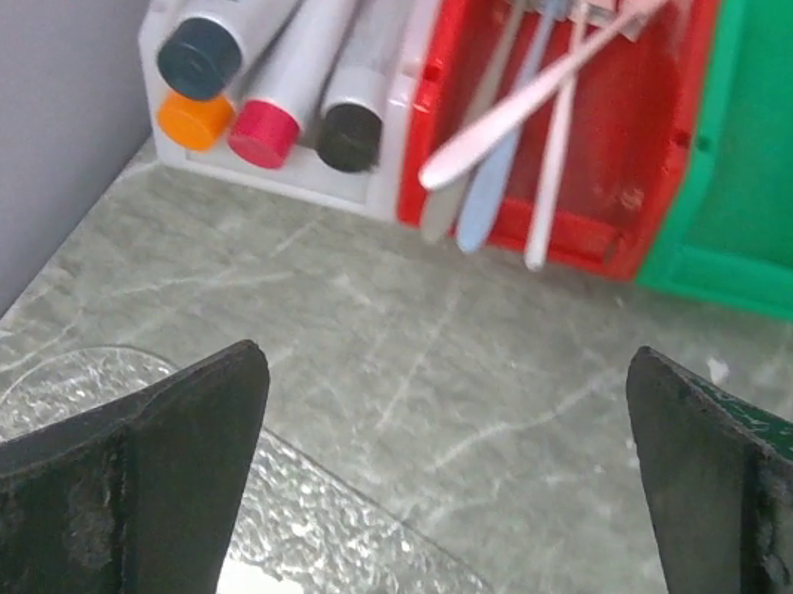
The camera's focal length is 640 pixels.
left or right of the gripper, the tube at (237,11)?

Left

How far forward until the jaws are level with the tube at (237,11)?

Approximately 168 mm

